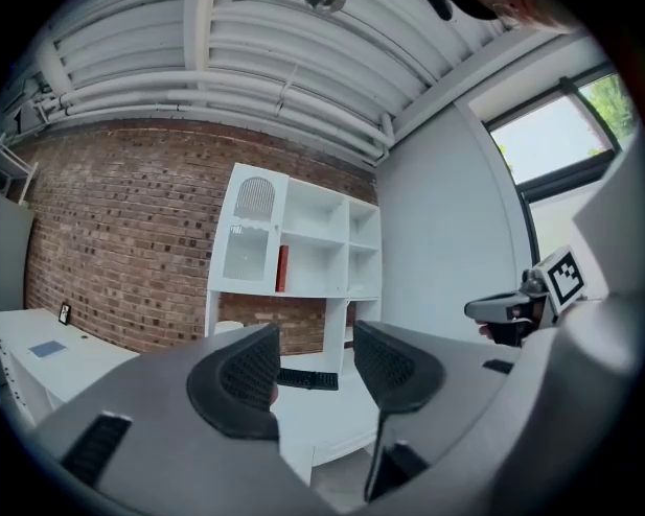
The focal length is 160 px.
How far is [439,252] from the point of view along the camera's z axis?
982mm

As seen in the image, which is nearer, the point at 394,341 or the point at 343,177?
the point at 394,341

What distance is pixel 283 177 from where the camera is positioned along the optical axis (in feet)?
2.581

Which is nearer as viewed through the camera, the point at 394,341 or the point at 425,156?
the point at 394,341

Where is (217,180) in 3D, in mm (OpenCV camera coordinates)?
(-725, -538, 898)

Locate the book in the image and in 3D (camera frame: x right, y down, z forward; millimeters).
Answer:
(282, 268), at (-210, 59, 819)

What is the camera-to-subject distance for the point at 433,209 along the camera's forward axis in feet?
3.404

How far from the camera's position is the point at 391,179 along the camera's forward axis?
4.648 feet

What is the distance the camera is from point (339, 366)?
83.1 cm

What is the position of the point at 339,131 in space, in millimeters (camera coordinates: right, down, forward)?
(140, -1022, 1051)

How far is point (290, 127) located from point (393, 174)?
106.8 cm

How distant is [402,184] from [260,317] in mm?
1607

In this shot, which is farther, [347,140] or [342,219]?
[347,140]

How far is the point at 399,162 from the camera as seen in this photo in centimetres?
132.0

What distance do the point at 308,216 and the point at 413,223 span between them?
85.9 cm

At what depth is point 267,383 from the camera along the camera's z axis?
2.90 inches

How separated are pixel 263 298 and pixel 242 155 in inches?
42.38

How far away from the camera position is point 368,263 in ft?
3.699
